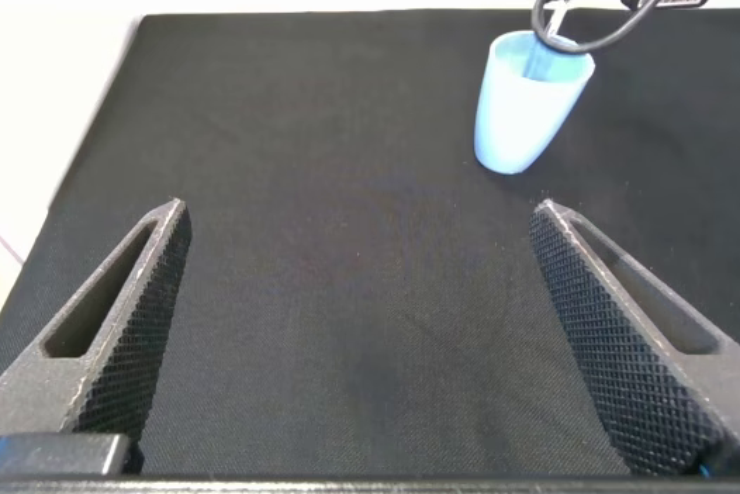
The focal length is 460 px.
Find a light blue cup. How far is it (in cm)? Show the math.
Location: (525, 106)
Endpoints: (481, 88), (563, 122)
Apparent size = sqrt((563 - 481)**2 + (122 - 88)**2) = 89 px
True size ~ 6.9 cm
Distance = focal length * true size / apparent size = 460 * 6.9 / 89 = 35.7 cm
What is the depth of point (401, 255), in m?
0.36
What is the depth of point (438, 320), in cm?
32.1
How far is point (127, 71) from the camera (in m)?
0.53
